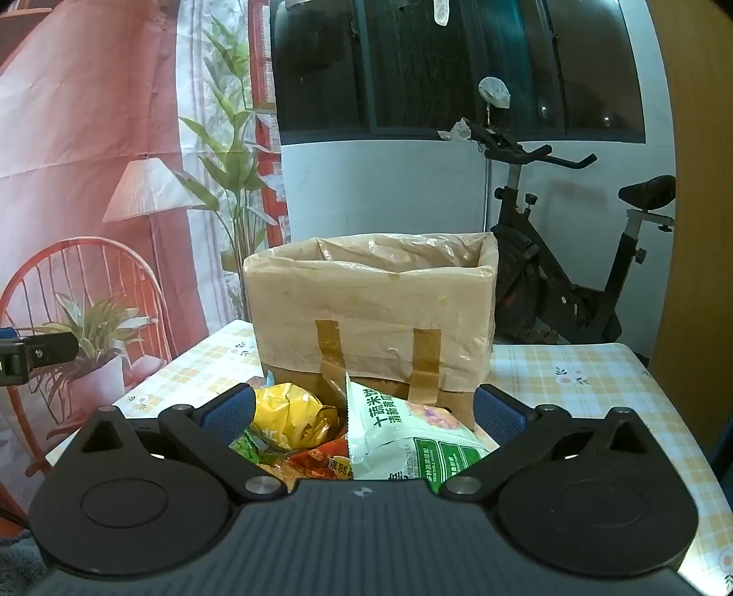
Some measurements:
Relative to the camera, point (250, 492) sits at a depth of 53 millimetres.
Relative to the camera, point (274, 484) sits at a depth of 56 millimetres.
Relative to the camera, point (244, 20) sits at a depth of 709 millimetres.
